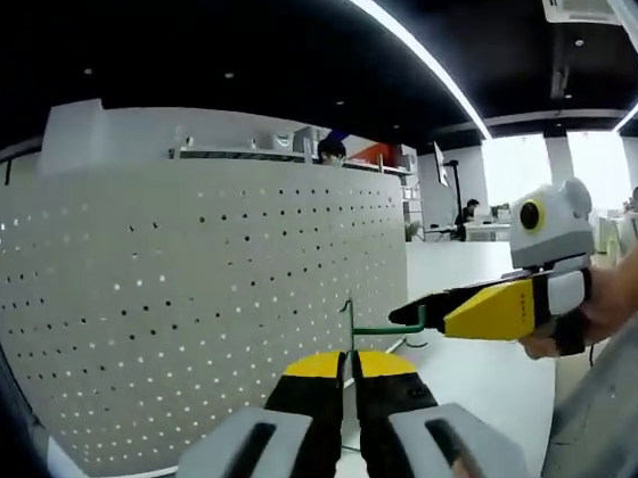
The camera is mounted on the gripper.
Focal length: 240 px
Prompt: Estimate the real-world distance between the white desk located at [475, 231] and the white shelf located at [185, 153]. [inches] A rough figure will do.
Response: about 145 in

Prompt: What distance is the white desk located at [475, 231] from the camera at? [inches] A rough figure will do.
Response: about 123 in

